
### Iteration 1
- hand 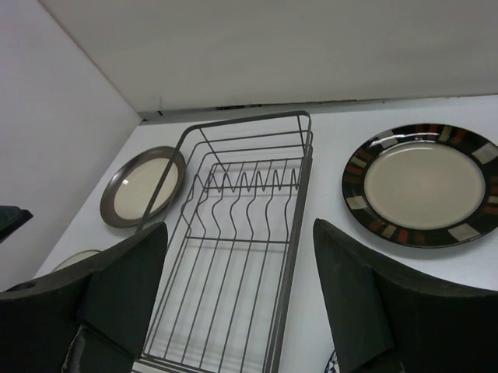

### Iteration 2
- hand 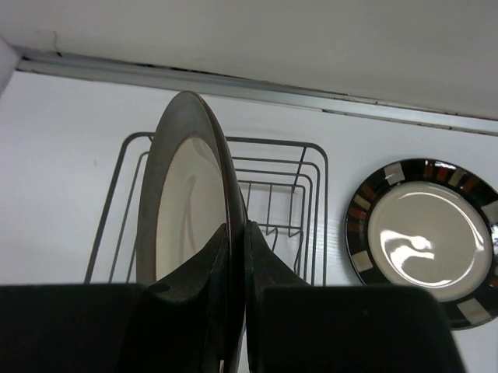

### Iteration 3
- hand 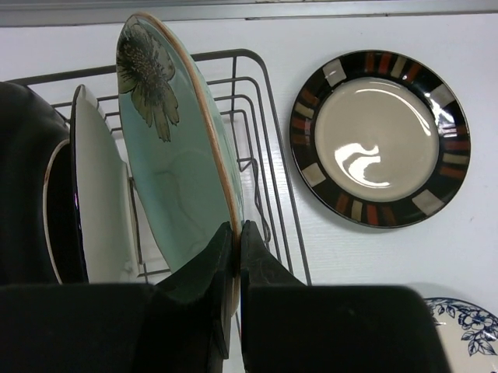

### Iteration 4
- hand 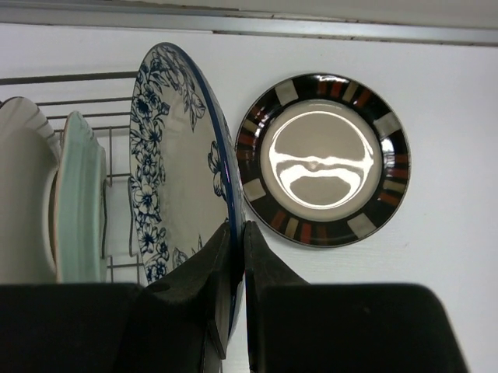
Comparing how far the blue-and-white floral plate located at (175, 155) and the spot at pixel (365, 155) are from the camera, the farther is the spot at pixel (365, 155).
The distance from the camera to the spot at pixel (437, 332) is 3.1 cm.
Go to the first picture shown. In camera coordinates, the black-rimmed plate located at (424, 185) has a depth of 45.4 cm.
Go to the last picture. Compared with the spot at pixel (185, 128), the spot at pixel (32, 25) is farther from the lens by 22.0 cm.
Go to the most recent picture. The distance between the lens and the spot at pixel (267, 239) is 39.9 cm.
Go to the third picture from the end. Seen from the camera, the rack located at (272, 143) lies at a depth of 45.6 cm.
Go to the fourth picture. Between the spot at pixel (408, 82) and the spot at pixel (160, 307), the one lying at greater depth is the spot at pixel (408, 82).
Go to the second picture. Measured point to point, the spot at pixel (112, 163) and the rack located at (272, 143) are 26.1 cm apart.
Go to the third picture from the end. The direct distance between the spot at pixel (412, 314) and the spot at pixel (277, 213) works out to 41.7 cm.
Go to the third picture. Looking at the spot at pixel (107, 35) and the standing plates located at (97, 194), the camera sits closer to the standing plates located at (97, 194).
